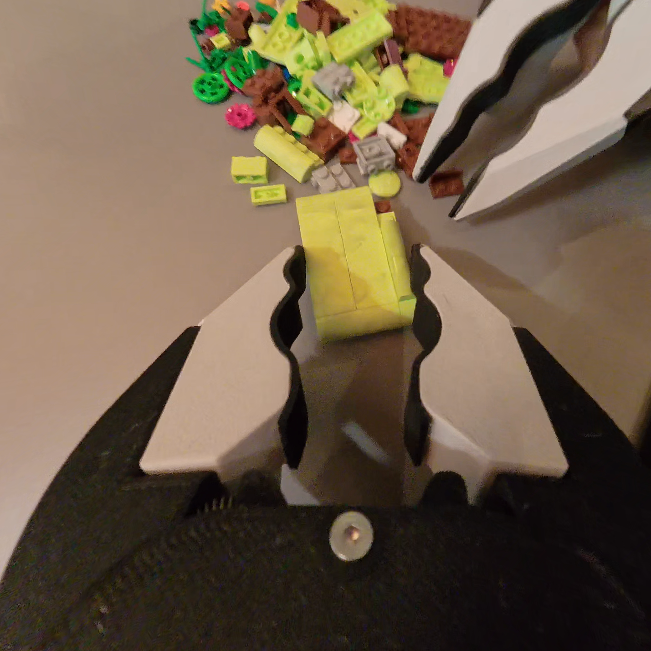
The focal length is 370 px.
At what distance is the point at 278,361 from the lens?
86 millimetres

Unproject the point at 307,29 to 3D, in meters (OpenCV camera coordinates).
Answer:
(-0.009, -0.157, 0.178)

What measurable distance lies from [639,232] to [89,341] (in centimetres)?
26.0

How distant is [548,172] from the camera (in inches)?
4.82

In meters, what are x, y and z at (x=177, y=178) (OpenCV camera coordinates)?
(-0.071, -0.073, 0.179)

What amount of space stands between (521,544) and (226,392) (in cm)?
5.7

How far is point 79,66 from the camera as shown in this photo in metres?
0.195

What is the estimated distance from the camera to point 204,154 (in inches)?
7.17

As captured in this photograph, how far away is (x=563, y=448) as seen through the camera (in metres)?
0.065

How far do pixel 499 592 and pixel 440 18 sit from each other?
25.8 centimetres

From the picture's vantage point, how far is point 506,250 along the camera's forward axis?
16.7 cm

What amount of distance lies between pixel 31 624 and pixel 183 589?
0.020 m

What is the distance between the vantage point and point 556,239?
16.8 cm

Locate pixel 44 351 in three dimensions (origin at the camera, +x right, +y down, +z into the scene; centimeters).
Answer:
(-11.3, 0.9, 16.3)

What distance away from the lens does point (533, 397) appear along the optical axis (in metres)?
0.073

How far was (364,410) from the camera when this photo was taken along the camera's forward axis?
0.506ft

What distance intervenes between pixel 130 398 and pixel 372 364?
98mm
